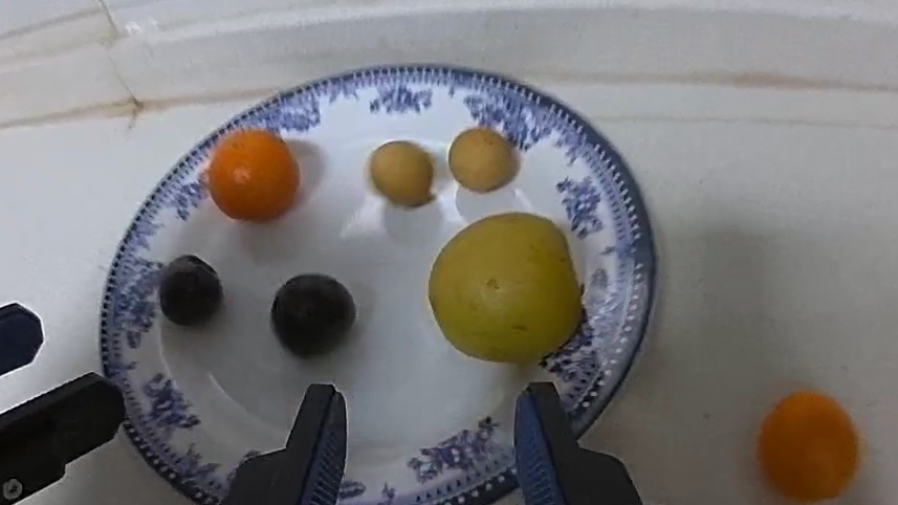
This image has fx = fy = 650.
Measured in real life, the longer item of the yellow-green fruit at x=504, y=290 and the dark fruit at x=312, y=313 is the yellow-green fruit.
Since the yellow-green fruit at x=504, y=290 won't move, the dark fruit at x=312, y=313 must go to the right in the image to meet it.
